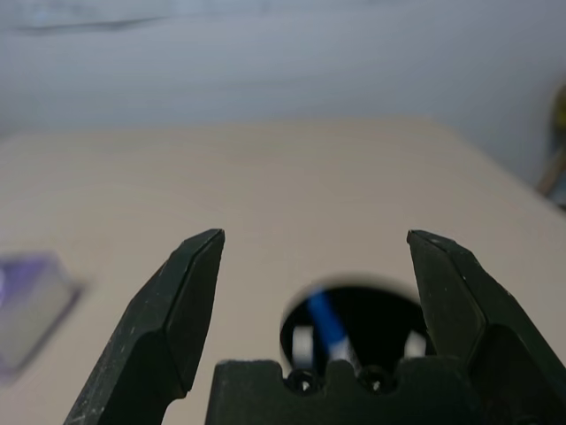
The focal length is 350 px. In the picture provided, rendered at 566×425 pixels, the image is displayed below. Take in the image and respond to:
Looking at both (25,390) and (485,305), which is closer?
(485,305)

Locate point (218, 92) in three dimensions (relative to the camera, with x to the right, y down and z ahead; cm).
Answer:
(-23.2, -45.5, 134.4)

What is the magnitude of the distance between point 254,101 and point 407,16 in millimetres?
613

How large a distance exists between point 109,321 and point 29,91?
1.41 m

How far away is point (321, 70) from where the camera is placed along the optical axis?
1296 mm

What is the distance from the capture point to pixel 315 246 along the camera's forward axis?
0.45 m

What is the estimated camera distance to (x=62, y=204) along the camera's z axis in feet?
1.99

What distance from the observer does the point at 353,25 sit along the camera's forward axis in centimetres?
121.9

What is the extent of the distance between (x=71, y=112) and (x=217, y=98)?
601 millimetres

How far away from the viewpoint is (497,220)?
0.48 m

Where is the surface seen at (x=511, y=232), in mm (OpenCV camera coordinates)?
(302, 28, 451)

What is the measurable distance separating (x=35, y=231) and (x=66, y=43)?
1.07 metres

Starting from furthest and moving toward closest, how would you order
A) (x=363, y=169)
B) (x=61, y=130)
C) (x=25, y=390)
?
1. (x=61, y=130)
2. (x=363, y=169)
3. (x=25, y=390)

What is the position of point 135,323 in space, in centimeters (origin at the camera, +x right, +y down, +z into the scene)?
(-3.1, 2.5, 7.6)

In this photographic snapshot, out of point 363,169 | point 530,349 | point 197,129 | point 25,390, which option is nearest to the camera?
point 530,349

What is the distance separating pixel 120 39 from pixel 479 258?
53.65 inches

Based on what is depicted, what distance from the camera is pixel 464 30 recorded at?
1.22m

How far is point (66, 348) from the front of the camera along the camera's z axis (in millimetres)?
324

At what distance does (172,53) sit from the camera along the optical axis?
50.47 inches

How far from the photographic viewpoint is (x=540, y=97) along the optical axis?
1328 millimetres

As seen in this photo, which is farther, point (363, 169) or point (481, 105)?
point (481, 105)

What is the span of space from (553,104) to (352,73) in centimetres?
79.2
